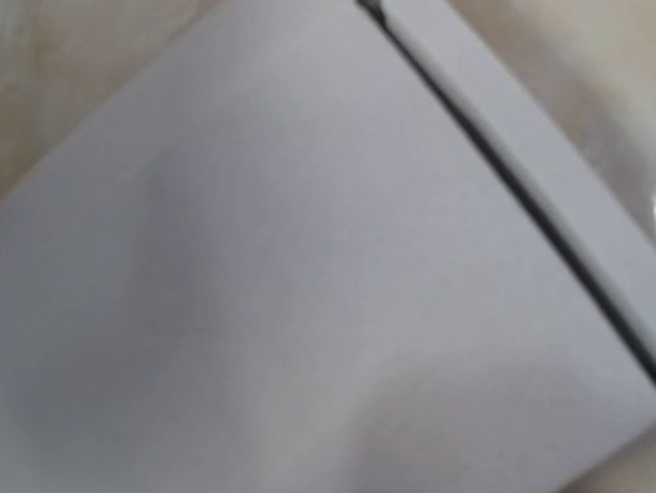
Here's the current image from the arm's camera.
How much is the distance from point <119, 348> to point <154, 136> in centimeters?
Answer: 3.6 centimeters.
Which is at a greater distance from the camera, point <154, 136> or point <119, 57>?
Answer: Point <119, 57>.
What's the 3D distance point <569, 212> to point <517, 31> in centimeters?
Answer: 5.1 centimeters.
